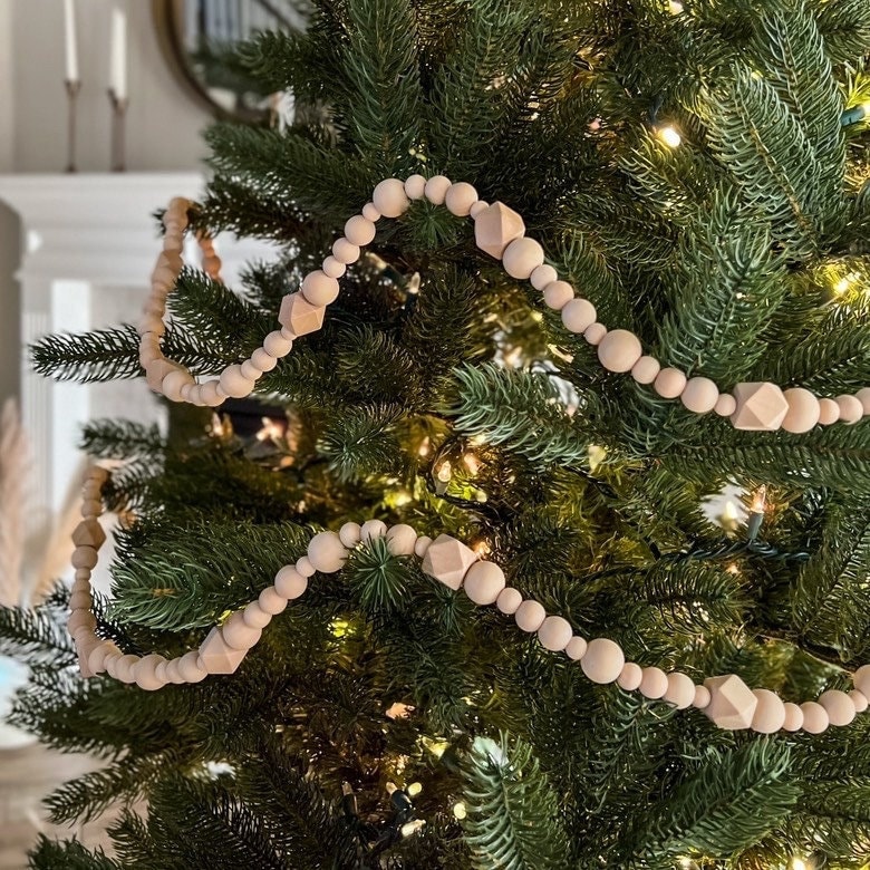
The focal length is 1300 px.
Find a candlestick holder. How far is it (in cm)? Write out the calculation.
Pixel: (71, 121)
Opposite edges: (70, 171), (73, 79)
Size in the image = √((73 - 70)² + (171 - 79)²) = 92 px
True size ≈ 18.4 cm
Depth = focal length · true size / size in the image = 1300 · 18.4 / 92 = 260.0 cm
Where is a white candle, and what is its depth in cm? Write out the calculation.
Pixel: (118, 55)
Opposite edges: (118, 9), (118, 98)
Size in the image = 98 - 9 = 89 px
True size ≈ 17.6 cm
Depth = focal length · true size / size in the image = 1300 · 17.6 / 89 = 257.1 cm
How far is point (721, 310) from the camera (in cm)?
100.4
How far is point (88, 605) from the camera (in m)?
1.159
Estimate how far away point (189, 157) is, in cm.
278.1
